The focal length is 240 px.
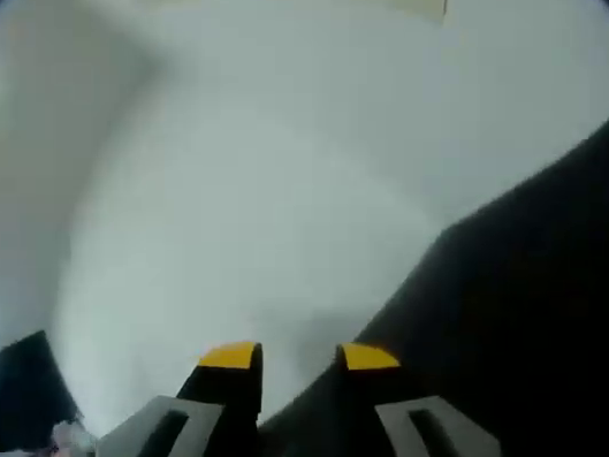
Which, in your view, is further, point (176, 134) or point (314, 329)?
point (176, 134)

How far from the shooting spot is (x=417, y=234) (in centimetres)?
57.1

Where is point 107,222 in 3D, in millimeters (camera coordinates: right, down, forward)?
(-908, -29, 858)

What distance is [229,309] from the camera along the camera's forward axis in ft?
2.137

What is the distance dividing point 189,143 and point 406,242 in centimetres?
79.7

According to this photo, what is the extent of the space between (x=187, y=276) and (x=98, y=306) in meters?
0.643

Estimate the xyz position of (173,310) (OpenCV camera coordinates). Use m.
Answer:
(-0.436, 0.273, 0.696)

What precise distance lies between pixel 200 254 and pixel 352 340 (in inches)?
19.88

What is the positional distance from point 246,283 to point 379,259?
0.361 m

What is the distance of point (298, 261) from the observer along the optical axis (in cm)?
63.0

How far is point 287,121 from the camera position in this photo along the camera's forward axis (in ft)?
2.323

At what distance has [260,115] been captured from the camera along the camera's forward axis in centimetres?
73.4

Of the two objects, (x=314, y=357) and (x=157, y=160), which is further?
(x=157, y=160)

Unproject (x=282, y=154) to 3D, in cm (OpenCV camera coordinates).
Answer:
(-6.3, -21.7, 69.2)

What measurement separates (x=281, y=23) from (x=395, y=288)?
633mm

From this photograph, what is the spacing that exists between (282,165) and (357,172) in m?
0.214

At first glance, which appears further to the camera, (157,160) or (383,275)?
(157,160)

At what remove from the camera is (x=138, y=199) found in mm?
817

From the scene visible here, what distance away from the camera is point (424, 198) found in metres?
0.563

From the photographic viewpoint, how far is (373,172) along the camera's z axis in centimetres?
61.1

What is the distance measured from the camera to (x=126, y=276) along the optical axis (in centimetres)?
77.5
